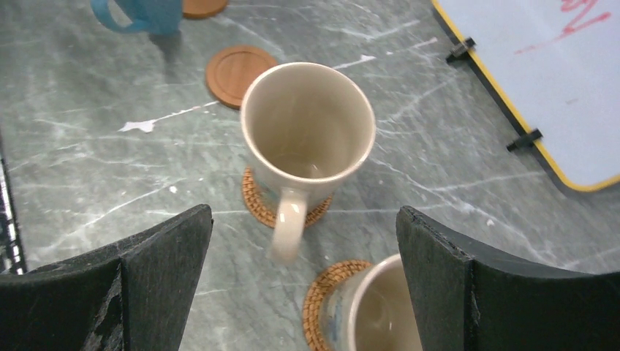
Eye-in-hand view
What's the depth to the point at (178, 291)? 4.5 inches
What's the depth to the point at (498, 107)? 17.5 inches
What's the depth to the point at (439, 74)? 17.6 inches
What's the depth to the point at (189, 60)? 15.0 inches
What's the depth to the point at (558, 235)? 15.2 inches
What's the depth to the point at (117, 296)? 3.2 inches
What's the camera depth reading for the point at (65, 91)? 13.4 inches
